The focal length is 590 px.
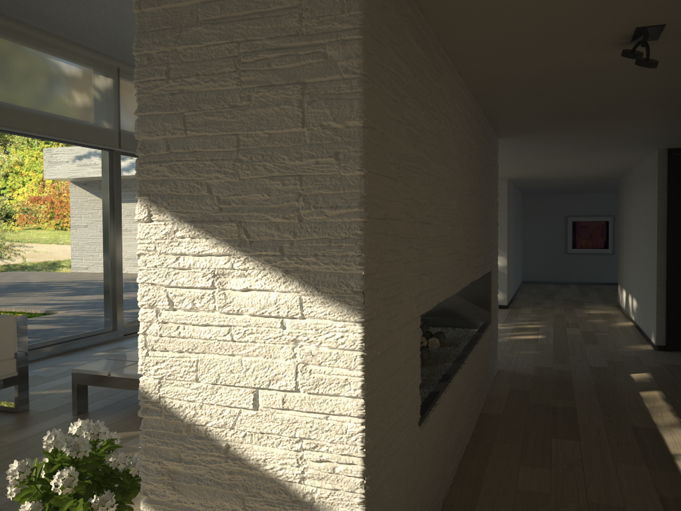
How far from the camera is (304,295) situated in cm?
154

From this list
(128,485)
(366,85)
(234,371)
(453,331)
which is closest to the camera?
(366,85)

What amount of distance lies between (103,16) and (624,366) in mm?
5431

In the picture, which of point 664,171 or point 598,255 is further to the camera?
point 598,255

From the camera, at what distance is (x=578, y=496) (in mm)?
2622

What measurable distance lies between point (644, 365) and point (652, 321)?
1.04 metres

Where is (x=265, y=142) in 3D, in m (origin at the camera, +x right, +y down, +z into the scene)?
(-0.20, -0.28, 1.56)

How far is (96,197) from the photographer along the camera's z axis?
20.4 feet

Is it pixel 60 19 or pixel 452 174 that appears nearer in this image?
pixel 452 174

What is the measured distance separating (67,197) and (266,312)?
4994 millimetres

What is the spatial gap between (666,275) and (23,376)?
5.57 meters

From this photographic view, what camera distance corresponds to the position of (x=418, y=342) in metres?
2.06

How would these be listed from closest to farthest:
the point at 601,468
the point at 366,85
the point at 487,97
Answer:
1. the point at 366,85
2. the point at 601,468
3. the point at 487,97

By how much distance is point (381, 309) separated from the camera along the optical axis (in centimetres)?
161

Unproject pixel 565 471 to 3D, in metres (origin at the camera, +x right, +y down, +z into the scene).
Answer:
(1.10, 1.09, 2.89)

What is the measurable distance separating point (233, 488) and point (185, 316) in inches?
19.3

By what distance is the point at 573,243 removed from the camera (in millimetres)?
12692

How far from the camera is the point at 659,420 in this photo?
3658 mm

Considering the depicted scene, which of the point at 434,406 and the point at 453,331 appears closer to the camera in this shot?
the point at 434,406

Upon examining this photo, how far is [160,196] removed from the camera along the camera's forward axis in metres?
1.68

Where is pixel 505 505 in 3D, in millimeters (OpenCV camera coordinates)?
(708, 1107, 2537)

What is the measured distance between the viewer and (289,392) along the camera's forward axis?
1.56 metres

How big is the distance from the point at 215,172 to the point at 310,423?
0.72m
